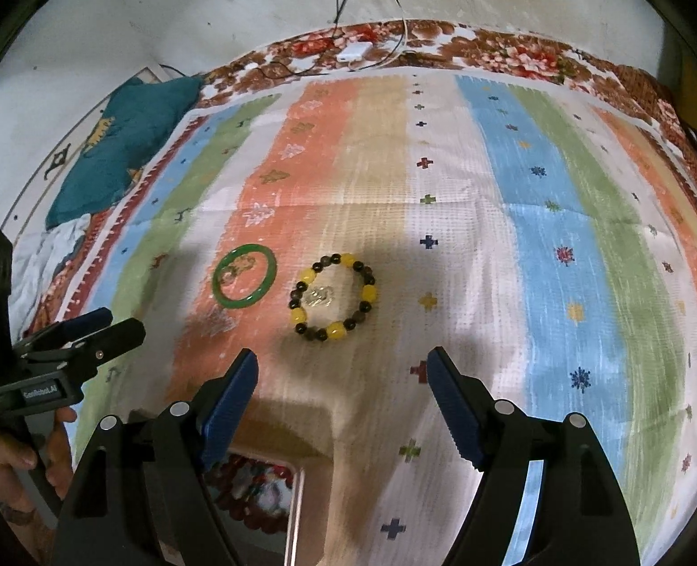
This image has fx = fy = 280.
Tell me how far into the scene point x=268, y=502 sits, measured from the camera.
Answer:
15.0 centimetres
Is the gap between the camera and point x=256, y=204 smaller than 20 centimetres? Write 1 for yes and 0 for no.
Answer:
0
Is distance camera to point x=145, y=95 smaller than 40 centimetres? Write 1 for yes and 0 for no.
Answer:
0
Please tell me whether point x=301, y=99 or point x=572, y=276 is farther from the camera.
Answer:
point x=301, y=99
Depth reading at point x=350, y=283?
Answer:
23.7 centimetres
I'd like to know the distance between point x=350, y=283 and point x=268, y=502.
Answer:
19.4 centimetres
